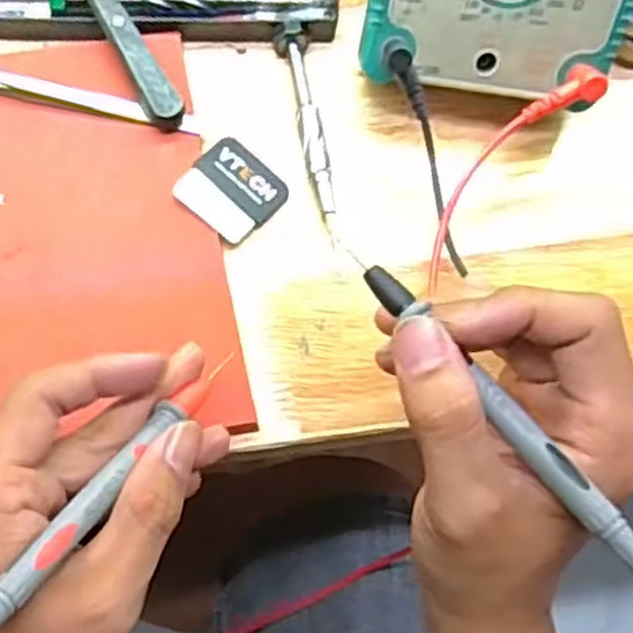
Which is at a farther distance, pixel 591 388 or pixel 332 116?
pixel 332 116

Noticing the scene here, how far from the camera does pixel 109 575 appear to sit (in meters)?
0.237

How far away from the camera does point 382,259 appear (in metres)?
0.374

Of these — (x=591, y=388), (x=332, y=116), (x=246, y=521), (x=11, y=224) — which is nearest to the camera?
(x=591, y=388)

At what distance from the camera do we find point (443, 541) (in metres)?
0.266

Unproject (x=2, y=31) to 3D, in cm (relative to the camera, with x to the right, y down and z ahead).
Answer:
(-15.1, -13.6, 39.2)

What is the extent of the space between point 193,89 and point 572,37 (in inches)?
6.50

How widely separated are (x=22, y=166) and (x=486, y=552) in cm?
24.7

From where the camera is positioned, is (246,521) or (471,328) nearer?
(471,328)

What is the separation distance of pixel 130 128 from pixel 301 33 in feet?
0.309

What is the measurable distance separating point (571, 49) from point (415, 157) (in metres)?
0.076

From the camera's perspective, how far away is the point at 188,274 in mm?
348

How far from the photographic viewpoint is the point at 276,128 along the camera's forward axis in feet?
1.290

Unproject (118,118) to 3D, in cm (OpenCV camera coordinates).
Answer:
(-9.0, -8.9, 37.4)

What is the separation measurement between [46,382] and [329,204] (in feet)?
0.558

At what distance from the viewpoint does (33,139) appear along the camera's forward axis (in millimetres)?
363

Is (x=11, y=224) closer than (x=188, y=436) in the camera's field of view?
No

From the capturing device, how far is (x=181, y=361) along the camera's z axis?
28.7cm

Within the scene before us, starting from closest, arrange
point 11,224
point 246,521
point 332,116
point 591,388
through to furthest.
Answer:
point 591,388, point 11,224, point 332,116, point 246,521

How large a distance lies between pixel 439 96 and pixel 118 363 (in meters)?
0.228

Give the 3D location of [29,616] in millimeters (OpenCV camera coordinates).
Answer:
(-84, 88, 229)

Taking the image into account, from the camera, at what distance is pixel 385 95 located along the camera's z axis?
0.412 metres

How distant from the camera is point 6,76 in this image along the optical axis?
373mm
